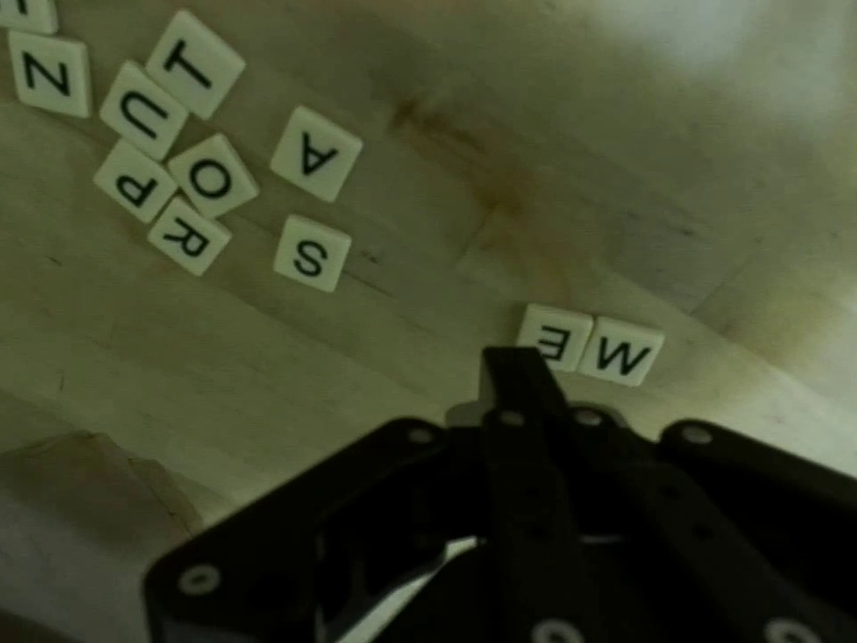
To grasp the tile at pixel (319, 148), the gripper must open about 19 mm.
